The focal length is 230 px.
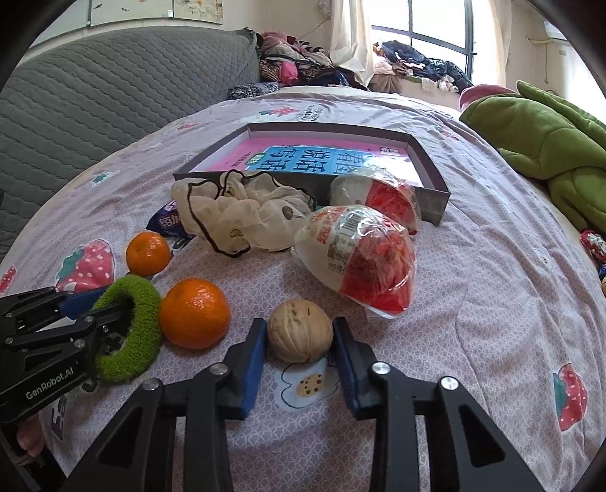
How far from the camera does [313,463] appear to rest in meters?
0.075

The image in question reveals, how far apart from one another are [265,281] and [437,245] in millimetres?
142

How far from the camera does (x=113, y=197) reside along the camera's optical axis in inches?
10.25

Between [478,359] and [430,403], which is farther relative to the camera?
[478,359]

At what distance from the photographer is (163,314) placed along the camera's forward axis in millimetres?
106

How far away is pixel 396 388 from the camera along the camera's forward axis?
0.064 m

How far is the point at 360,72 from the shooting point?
5.325ft

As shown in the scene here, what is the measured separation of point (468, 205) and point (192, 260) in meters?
0.294

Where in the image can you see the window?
(440, 23)

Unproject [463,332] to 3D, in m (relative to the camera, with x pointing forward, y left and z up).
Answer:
(0.112, -0.099, -0.041)

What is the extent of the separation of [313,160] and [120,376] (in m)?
0.310

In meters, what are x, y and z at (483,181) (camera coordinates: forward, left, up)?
(0.269, -0.291, 0.133)

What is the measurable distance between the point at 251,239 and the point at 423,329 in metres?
0.112

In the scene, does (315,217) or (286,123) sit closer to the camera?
(315,217)

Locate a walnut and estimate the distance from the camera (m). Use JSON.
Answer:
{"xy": [301, 329], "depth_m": 0.100}

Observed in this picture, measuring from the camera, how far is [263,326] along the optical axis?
0.110 meters

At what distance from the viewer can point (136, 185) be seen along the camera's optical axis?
0.279m

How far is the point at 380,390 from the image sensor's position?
0.068 metres

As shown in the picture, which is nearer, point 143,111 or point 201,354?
point 201,354
